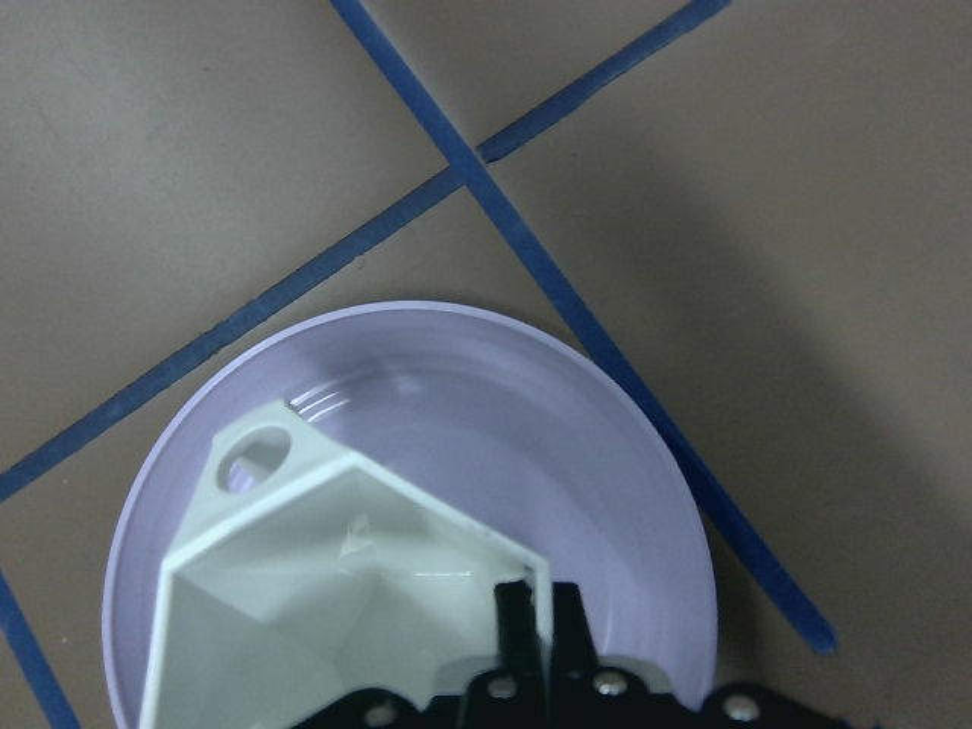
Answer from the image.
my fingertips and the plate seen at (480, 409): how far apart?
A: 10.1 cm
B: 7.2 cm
A
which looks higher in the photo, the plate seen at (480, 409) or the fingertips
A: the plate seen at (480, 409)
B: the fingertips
A
